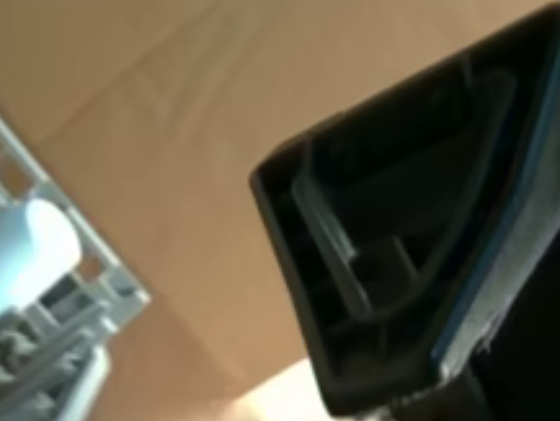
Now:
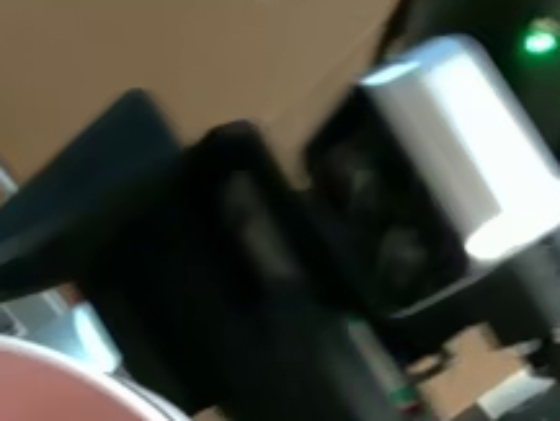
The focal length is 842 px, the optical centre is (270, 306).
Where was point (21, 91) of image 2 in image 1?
out of view
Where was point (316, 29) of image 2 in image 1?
out of view
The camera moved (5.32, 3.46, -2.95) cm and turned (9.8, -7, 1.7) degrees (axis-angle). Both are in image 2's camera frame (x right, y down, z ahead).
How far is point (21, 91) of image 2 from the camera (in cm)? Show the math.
Same point in image 1: out of view, so can't triangulate
Depth by eye ≈ 97.5 cm
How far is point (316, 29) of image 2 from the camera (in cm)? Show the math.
Same point in image 1: out of view, so can't triangulate
Depth by eye ≈ 90.8 cm
